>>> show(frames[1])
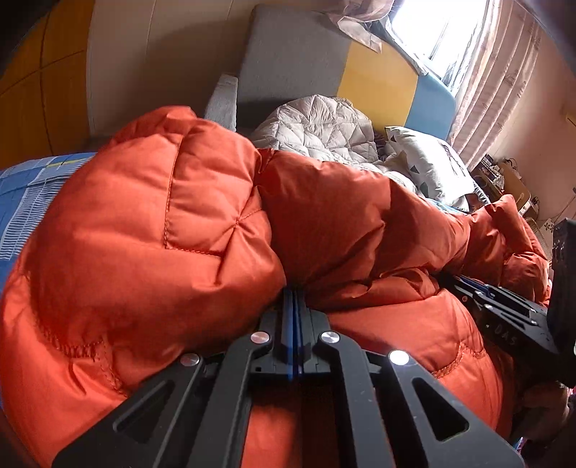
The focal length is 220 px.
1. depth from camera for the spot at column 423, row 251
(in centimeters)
11.8 cm
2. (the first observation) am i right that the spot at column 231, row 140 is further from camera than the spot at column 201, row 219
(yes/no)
Yes
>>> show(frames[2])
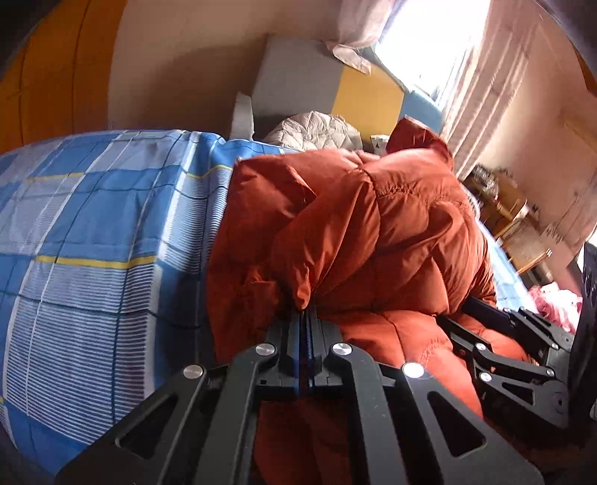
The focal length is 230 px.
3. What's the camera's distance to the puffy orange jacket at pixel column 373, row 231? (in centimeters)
10.7 cm
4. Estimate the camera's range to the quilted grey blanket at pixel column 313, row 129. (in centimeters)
78.0 cm
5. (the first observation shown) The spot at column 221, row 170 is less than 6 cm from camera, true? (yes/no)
No
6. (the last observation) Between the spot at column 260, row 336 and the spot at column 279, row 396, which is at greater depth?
The spot at column 260, row 336
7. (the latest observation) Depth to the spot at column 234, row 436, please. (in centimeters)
4.0 cm
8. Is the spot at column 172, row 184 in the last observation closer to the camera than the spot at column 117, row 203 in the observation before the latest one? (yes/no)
No
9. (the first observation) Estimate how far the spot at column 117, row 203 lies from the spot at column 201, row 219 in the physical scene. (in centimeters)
3.7 cm
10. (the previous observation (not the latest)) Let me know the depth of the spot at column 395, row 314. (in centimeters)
10.5 cm
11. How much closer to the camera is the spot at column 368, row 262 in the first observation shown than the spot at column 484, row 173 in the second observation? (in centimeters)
138.5 cm
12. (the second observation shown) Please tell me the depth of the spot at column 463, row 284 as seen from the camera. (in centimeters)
11.9 cm
